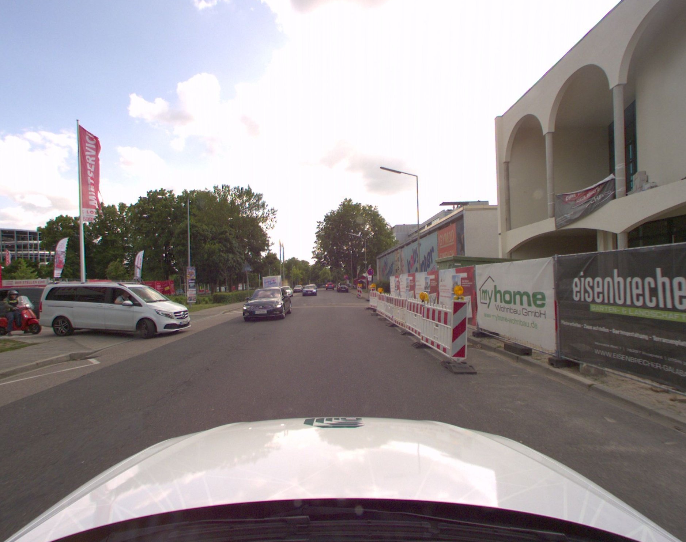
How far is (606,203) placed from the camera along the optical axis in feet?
49.3

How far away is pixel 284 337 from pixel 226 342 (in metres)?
1.63

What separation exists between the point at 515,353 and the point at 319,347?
4.42m

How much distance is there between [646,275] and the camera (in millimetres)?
4817

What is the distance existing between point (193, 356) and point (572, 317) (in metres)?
7.56

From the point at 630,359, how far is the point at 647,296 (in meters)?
0.95

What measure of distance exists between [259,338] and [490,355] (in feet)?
20.3

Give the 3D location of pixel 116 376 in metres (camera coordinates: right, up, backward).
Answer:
(-4.16, -1.90, -6.21)

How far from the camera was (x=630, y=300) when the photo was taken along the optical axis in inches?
200

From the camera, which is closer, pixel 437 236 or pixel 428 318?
pixel 428 318

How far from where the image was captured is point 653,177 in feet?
50.7

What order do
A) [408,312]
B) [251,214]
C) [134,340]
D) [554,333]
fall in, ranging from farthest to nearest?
[251,214]
[134,340]
[408,312]
[554,333]

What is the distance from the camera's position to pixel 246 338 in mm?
10337

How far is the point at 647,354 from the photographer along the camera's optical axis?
4.85 metres

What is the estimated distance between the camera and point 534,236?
20079 mm

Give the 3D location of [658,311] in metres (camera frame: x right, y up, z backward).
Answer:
(3.96, -0.52, -4.66)

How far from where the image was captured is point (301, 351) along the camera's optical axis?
318 inches

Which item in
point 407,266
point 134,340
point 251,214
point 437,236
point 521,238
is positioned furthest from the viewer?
point 251,214

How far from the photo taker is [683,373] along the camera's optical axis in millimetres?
4364

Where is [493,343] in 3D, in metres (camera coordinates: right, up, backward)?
(3.79, -1.82, -9.16)

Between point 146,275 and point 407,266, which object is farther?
point 146,275

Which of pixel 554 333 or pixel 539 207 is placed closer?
pixel 554 333

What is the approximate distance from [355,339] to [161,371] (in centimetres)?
498
